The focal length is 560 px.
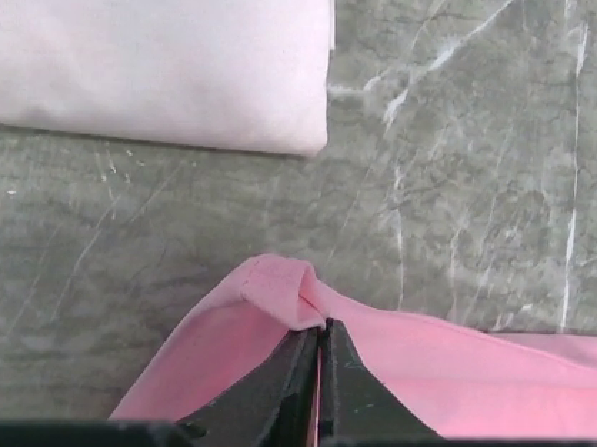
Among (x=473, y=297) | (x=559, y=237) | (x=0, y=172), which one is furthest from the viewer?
(x=559, y=237)

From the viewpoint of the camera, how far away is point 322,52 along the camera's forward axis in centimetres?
21.8

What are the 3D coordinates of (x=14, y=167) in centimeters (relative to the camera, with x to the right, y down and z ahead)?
(-9.5, -1.8, 19.7)

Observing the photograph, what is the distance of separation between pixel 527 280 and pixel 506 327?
0.099 feet

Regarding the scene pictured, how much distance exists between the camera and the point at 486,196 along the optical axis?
29.1cm

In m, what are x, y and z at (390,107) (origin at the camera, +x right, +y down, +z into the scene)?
(0.044, -0.054, 0.264)

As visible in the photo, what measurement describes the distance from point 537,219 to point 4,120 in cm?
26.0

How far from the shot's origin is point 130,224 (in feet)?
0.698

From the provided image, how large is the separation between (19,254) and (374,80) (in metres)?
0.164

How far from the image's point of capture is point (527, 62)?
0.304 m

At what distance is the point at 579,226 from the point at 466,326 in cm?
10.4

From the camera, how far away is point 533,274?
30.6cm

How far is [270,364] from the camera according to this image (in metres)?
0.106

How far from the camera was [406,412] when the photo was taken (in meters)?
0.083

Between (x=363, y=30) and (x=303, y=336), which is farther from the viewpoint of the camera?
(x=363, y=30)

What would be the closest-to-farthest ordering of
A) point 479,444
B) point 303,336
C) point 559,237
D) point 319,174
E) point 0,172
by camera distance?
1. point 479,444
2. point 303,336
3. point 0,172
4. point 319,174
5. point 559,237

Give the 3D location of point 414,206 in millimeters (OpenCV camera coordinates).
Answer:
(57, -8, 270)

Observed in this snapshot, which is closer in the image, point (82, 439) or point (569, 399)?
point (82, 439)

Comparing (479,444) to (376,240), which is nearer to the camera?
(479,444)

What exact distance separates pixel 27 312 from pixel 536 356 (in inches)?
9.85

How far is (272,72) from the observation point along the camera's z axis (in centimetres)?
20.9

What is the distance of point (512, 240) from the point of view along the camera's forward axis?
0.298 meters

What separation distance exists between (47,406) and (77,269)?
49 millimetres
